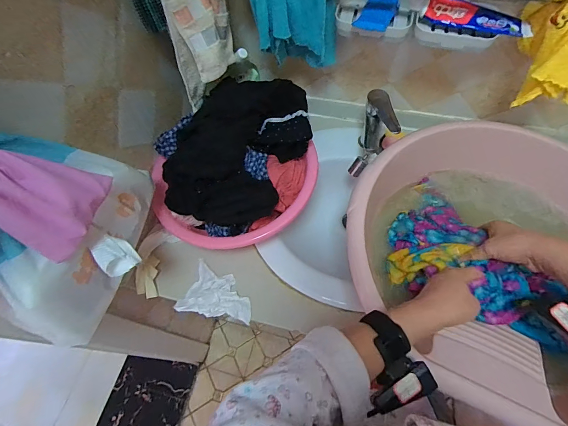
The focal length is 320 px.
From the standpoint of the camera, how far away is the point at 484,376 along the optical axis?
1.396 feet

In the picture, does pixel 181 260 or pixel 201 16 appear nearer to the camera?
pixel 201 16

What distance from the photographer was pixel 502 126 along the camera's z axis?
1.909 feet

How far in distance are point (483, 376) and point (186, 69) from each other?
63.4 centimetres

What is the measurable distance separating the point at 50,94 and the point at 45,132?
0.05 metres

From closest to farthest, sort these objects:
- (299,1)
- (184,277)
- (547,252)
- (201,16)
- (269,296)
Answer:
(547,252), (201,16), (299,1), (184,277), (269,296)

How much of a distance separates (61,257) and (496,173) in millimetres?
896

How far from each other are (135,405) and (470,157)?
1374mm

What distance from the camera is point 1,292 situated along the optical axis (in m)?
0.36

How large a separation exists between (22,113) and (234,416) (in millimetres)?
434

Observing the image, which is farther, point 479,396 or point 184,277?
point 184,277

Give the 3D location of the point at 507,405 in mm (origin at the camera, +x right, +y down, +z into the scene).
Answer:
(267, 228, 403)

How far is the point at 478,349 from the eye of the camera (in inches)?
17.68

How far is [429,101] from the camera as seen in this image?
75.0cm

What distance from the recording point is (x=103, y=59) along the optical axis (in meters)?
0.51

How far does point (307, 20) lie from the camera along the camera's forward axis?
532 mm

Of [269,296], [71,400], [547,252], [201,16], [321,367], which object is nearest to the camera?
[321,367]

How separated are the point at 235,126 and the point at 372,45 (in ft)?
1.09

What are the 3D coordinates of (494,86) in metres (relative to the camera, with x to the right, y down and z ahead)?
(0.455, -0.275, 0.669)

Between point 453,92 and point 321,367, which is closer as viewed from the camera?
point 321,367

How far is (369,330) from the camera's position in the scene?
0.35 m

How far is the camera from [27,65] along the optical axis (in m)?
0.40

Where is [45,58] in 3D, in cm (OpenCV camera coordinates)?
(-31.5, -20.6, 41.9)
